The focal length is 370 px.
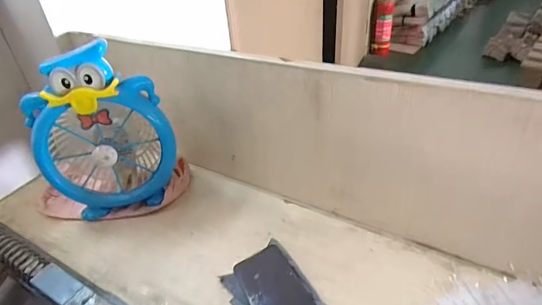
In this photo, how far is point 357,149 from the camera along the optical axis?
572mm

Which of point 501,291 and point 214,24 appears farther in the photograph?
point 214,24

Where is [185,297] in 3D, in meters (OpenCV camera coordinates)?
(-0.127, 0.215, 0.554)

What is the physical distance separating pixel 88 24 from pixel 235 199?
613 mm

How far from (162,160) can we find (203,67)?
183 mm

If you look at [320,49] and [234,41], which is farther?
[320,49]

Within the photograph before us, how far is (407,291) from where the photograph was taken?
20.71 inches

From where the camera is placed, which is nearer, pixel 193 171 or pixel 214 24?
pixel 193 171

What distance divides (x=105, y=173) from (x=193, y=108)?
0.222 meters

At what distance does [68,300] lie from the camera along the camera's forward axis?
0.379 metres

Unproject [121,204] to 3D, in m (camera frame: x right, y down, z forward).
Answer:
(-0.284, 0.098, 0.707)

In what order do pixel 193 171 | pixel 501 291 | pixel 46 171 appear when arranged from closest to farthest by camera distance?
pixel 501 291, pixel 46 171, pixel 193 171

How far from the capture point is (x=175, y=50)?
2.186ft

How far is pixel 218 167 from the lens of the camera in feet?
2.484

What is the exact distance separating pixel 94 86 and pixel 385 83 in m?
0.431

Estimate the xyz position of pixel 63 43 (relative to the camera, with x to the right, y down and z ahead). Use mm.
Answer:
(-445, -234, 801)

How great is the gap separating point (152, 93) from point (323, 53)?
190.9 cm

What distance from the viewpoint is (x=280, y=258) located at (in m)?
0.562

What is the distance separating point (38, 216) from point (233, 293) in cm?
45.9

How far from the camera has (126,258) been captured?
62.5cm

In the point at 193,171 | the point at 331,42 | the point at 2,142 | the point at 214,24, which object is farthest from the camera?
the point at 331,42

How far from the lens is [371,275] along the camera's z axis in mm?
558

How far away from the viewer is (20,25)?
35.25 inches
